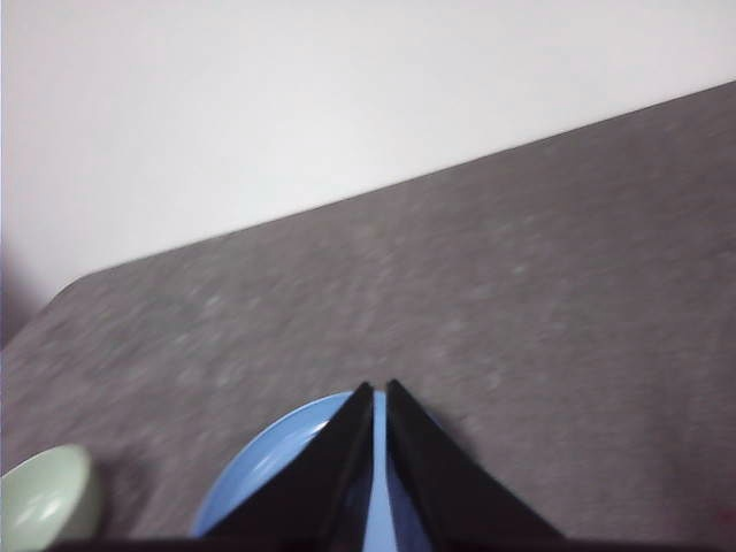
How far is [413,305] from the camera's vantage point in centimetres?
52.3

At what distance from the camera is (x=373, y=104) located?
0.709 meters

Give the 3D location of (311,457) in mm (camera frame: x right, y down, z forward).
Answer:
(-11, 30, 87)

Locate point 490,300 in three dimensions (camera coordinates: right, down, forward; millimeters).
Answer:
(106, 25, 484)

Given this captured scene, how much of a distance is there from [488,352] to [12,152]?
2.813ft

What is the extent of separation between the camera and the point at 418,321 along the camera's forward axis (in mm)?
500

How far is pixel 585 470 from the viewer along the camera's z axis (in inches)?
12.73

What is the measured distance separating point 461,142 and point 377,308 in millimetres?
307

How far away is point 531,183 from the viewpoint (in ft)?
2.038

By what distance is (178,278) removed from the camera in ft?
2.640

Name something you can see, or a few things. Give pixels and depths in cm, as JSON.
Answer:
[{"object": "plate", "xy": [252, 469], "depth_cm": 41.0}, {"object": "bowl", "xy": [44, 500], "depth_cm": 48.2}]

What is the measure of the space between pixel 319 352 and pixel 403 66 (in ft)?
1.283

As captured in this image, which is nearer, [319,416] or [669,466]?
[669,466]

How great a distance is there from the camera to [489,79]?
664 millimetres

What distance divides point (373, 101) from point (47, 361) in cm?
59.4

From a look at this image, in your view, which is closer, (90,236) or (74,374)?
(74,374)

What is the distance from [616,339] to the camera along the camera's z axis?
0.393 m

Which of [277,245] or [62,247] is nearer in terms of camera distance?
[277,245]
